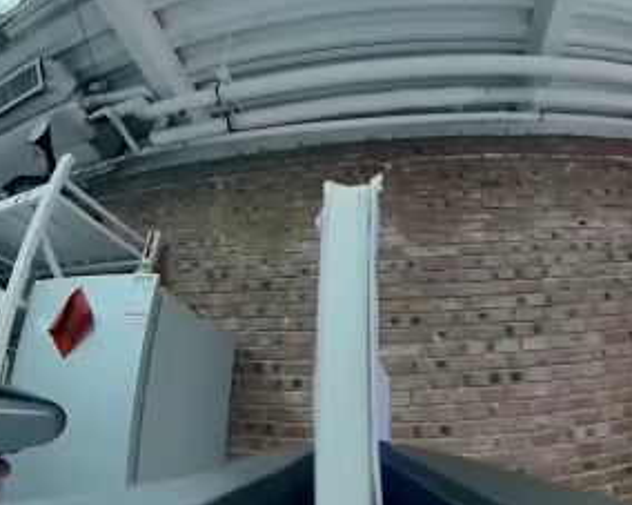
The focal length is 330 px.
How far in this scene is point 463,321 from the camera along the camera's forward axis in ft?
3.903

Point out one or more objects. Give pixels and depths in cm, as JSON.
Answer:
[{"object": "notebook", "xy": [350, 379], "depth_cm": 9.6}]

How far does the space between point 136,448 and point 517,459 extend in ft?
3.865

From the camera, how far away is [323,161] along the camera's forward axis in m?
1.703

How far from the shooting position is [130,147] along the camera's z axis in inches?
71.20

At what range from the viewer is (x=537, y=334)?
1096mm

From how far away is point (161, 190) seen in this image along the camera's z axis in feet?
6.163

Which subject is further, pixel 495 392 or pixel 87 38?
pixel 87 38

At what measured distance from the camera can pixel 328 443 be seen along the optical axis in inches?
3.45

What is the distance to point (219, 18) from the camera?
59.85 inches

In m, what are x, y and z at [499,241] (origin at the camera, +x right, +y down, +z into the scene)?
(0.775, -0.055, 1.302)

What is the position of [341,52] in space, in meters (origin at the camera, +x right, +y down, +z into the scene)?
(0.115, -1.050, 1.633)

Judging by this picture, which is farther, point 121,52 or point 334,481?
point 121,52

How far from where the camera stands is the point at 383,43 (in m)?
1.573

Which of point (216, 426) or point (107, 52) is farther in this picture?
point (107, 52)

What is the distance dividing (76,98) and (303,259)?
1544mm

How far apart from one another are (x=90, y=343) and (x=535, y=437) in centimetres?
143.1

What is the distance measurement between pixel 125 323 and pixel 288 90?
1.141 metres
